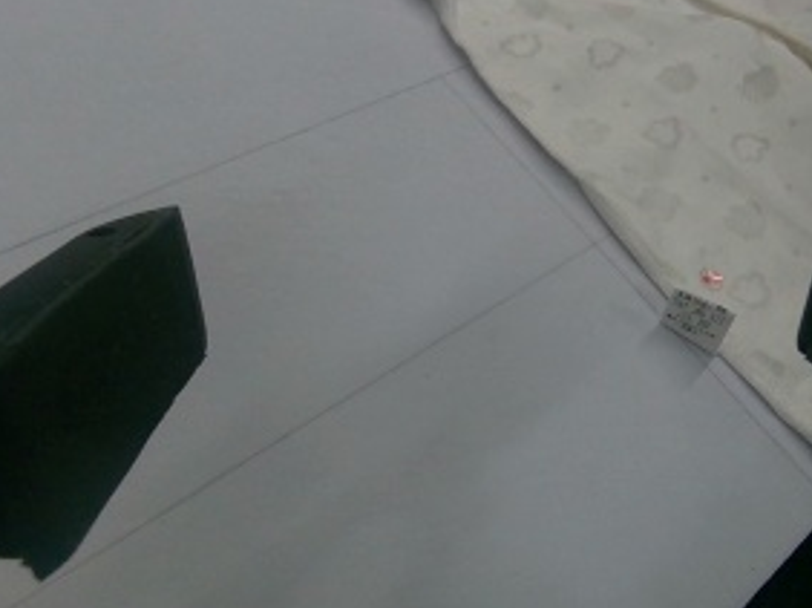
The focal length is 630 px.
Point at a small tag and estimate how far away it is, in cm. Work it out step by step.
Pixel: (698, 318)
Edge pixels: (669, 301), (723, 334)
Size in pixels = √((723 - 669)² + (334 - 301)²) = 63 px
Actual size ≈ 1.9 cm
Distance = focal length · actual size / size in pixels = 630 · 1.9 / 63 = 19.0 cm
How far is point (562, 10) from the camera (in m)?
0.271
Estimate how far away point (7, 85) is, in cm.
21.1
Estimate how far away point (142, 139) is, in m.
0.209
